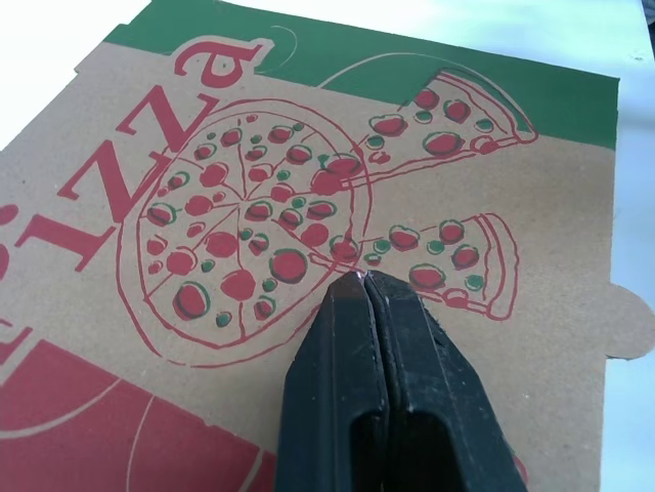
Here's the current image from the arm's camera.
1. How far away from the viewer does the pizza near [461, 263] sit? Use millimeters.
Roughly 106 millimeters
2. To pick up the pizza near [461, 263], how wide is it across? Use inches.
Roughly 1.4 inches
